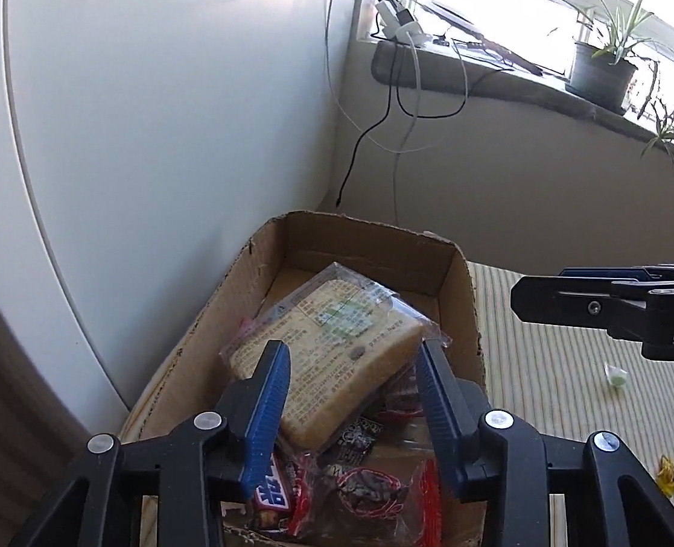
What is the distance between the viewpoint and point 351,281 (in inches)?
9.79

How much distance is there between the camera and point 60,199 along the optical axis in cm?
13.7

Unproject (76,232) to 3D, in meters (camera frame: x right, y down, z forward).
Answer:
(-0.132, -0.019, 0.154)

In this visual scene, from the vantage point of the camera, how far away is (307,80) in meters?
0.436

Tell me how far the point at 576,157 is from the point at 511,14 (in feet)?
2.804

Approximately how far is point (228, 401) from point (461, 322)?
216mm

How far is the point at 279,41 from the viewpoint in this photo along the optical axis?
1.050ft

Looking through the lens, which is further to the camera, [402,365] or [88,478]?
[402,365]

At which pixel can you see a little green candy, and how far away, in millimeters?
(615, 374), 262 millimeters

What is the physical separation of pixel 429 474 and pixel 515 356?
0.541 ft

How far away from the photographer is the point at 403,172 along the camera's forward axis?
667 millimetres

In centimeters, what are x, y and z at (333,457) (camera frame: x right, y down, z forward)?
(-0.3, 10.9, 20.2)

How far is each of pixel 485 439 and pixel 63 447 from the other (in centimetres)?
24.4

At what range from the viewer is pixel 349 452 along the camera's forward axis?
0.206m

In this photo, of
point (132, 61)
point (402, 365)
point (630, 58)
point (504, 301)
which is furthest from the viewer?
point (630, 58)

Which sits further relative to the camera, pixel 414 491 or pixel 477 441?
pixel 414 491

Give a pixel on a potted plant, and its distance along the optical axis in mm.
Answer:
(601, 70), 497 mm

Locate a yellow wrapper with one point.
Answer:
[667,471]

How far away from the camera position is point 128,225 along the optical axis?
0.196 m

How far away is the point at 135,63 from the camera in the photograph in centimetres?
15.5
